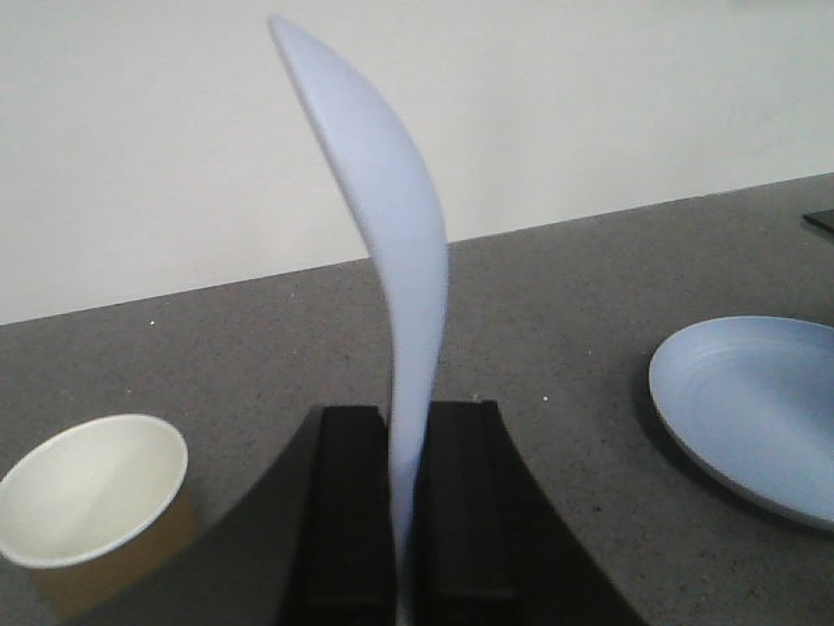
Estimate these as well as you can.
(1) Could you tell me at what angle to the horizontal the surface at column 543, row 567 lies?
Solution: Approx. 23°.
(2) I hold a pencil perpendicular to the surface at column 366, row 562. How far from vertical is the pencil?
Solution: Approx. 14°.
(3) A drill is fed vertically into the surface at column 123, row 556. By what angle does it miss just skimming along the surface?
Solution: Approx. 1°.
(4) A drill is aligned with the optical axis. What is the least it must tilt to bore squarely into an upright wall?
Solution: Approx. 33°.
